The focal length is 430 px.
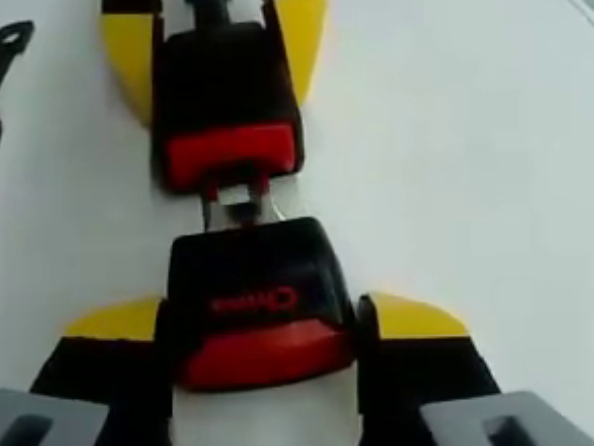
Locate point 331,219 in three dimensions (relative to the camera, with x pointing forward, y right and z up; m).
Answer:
(0.150, 0.012, 0.001)

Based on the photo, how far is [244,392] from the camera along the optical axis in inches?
4.80

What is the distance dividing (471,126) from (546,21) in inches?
4.77

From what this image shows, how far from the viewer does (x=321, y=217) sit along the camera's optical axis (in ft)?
0.495

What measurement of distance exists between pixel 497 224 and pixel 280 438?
10.5cm

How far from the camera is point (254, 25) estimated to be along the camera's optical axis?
0.536 feet

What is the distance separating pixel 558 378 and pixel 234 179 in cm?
13.5

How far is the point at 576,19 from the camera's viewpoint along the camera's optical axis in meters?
0.219

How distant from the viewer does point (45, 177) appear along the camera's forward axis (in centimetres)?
15.3

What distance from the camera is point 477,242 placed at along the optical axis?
0.481 ft

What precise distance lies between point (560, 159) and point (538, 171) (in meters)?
0.016

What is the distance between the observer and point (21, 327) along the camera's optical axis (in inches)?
4.90

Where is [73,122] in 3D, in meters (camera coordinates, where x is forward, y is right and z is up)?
(0.167, -0.098, 0.041)

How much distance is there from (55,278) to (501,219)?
0.163 m

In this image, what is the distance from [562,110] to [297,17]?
0.139 meters

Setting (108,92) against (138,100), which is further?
(108,92)

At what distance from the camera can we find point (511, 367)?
12.5 centimetres

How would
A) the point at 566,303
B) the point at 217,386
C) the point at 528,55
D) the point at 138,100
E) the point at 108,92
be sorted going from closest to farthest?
the point at 217,386
the point at 566,303
the point at 138,100
the point at 108,92
the point at 528,55

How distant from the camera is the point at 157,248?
143 millimetres

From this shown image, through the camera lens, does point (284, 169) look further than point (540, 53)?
No

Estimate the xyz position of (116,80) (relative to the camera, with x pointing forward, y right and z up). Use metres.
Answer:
(0.181, -0.085, 0.065)

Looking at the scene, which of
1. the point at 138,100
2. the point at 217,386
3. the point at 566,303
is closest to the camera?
the point at 217,386

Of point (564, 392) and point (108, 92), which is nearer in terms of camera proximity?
point (564, 392)
